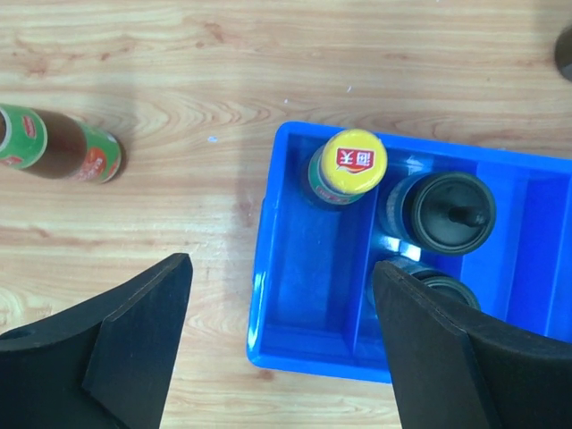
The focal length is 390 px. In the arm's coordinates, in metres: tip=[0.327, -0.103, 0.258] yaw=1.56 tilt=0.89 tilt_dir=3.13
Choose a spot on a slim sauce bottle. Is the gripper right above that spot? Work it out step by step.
Slim sauce bottle: at (37, 140)
Going straight down, the gripper lands at: (282, 241)
Error right in the image ≈ -0.164 m
Error up in the image ≈ 0.068 m
Image right, in the arm's axes = (cos(yaw), sin(yaw)) = (cos(1.56), sin(1.56)) = (0.011, 1.000)
Image up, in the arm's axes = (-sin(yaw), cos(yaw)) = (-1.000, 0.011)
Move = error right × image right + error up × image up = -0.164 × (0.011, 1.000) + 0.068 × (-1.000, 0.011) = (-0.070, -0.163) m
Target = tip + move = (0.327, -0.103) + (-0.070, -0.163) = (0.257, -0.266) m
Distance to move = √((-0.070)² + (-0.163)²) = 0.177 m
Lined up (within 0.02 m)? 0.177 ≥ 0.02, so no
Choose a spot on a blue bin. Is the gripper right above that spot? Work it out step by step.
Blue bin: at (524, 279)
Going straight down, the gripper lands at: (282, 241)
Error right in the image ≈ 0.237 m
Error up in the image ≈ -0.033 m
Image right, in the arm's axes = (cos(yaw), sin(yaw)) = (cos(1.56), sin(1.56)) = (0.011, 1.000)
Image up, in the arm's axes = (-sin(yaw), cos(yaw)) = (-1.000, 0.011)
Move = error right × image right + error up × image up = 0.237 × (0.011, 1.000) + (-0.033) × (-1.000, 0.011) = (0.036, 0.237) m
Target = tip + move = (0.327, -0.103) + (0.036, 0.237) = (0.363, 0.134) m
Distance to move = √(0.036² + 0.237²) = 0.240 m
Lined up (within 0.02 m)? 0.240 ≥ 0.02, so no
